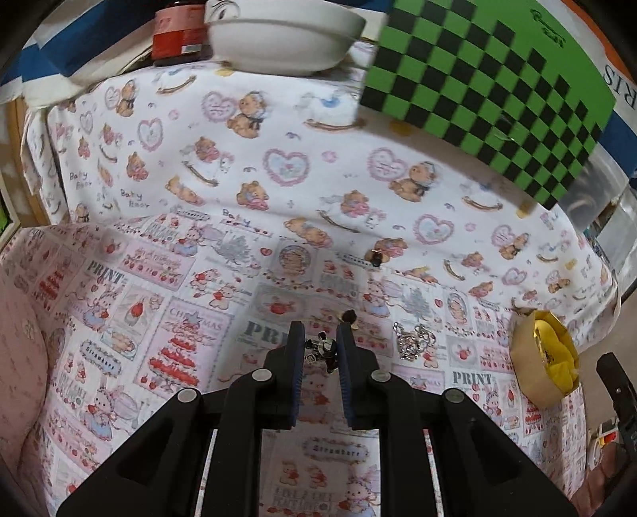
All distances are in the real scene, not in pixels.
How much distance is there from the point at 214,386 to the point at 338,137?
18.0 cm

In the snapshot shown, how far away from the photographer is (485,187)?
0.493 feet

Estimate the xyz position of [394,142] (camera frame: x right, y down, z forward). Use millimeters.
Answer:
(52, -83, 144)

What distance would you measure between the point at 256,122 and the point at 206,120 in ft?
0.142

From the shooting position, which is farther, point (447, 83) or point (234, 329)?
point (234, 329)

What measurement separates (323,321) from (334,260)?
66 millimetres

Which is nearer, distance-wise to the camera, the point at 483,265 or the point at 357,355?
the point at 357,355

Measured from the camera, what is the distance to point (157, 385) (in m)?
0.119

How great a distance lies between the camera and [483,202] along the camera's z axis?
0.161 meters

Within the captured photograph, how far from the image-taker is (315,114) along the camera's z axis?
0.140 meters

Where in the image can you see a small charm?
(323, 350)

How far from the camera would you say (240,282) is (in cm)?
18.3

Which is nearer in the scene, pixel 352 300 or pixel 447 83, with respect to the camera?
pixel 447 83

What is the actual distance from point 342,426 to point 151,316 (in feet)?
0.500

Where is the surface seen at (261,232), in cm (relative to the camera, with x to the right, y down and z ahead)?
(-5.3, -3.1, 22.6)

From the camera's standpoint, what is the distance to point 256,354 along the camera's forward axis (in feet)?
0.481

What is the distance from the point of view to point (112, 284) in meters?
0.152

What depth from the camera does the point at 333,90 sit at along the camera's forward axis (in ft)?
0.429
